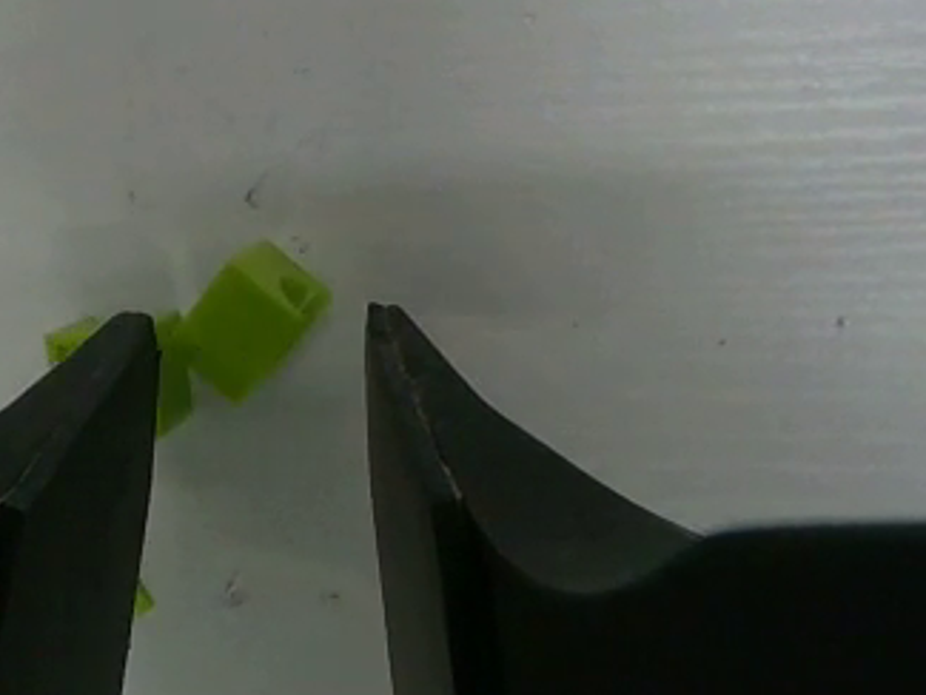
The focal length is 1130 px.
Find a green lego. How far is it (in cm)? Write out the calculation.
Location: (246, 323)
Edge pixels: (203, 375), (295, 262)
Span in pixels = √((295 − 203)² + (375 − 262)²) = 146 px
Physical span ≈ 2.2 cm
Distance from the camera = focal length × physical span ÷ span in pixels = 1130 × 2.2 ÷ 146 = 17.0 cm
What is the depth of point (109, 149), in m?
0.168
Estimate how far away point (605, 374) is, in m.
0.151
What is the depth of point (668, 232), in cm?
14.6
